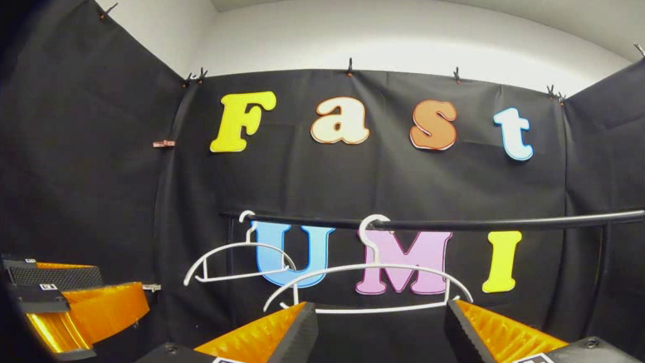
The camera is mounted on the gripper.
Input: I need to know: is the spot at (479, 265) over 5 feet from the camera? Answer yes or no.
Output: No.
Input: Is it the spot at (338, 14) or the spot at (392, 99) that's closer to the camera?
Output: spot at (392, 99)
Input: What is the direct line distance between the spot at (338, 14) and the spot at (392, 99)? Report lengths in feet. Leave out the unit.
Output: 3.9
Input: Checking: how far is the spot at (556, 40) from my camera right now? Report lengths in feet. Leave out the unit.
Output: 4.1
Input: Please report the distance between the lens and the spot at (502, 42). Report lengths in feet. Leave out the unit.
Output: 4.4
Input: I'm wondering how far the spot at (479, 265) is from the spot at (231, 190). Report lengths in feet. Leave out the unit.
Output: 3.4
